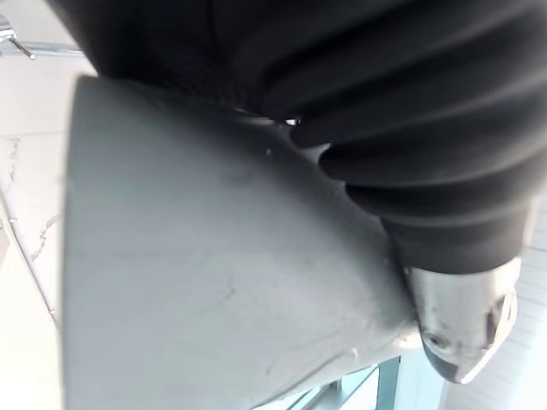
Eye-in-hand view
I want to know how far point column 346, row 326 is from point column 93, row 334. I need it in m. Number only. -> 0.065
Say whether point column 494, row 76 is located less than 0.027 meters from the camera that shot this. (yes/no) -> no
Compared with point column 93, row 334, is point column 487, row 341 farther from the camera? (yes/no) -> yes
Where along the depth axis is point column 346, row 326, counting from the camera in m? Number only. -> 0.078
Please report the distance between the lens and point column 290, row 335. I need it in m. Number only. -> 0.071
